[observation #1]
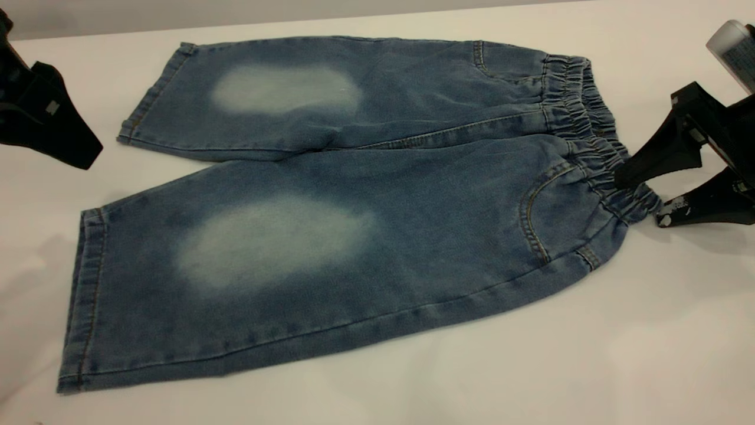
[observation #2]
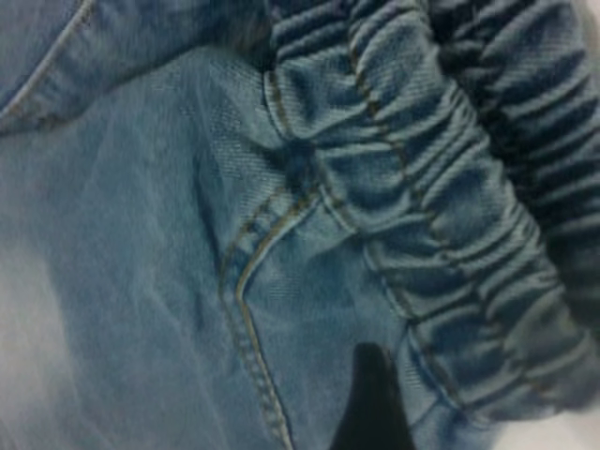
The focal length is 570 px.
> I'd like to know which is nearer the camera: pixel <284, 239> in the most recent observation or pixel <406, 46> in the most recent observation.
pixel <406, 46> in the most recent observation
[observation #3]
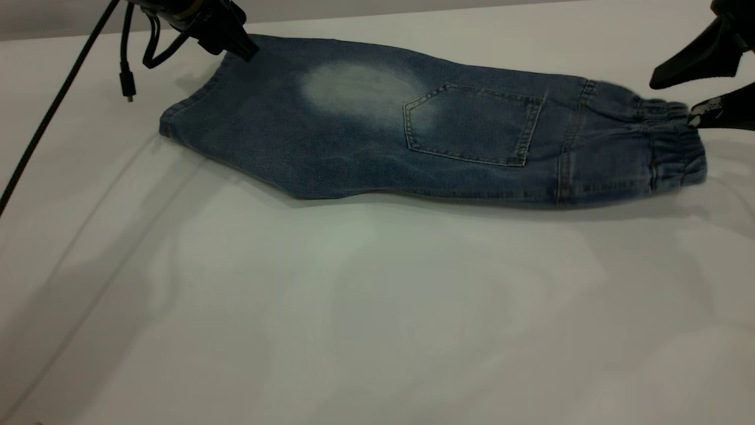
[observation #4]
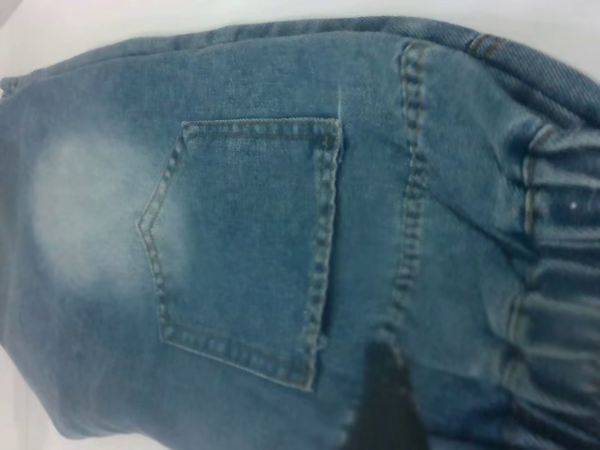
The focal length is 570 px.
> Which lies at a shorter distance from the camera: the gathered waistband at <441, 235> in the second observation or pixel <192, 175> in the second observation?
the gathered waistband at <441, 235> in the second observation
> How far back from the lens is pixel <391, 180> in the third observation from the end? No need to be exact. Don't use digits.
thirteen centimetres
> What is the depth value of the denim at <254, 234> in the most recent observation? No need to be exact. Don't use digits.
twenty-eight centimetres
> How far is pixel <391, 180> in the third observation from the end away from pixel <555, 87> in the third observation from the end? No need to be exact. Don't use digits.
four centimetres
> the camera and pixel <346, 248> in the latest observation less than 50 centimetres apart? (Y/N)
Y
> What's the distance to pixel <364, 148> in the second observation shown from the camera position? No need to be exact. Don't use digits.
thirteen centimetres
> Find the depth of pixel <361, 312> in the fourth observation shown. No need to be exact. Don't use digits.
twenty-four centimetres
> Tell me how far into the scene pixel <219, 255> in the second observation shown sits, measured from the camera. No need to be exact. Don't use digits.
eighteen centimetres
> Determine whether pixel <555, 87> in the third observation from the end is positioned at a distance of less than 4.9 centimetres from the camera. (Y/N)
N
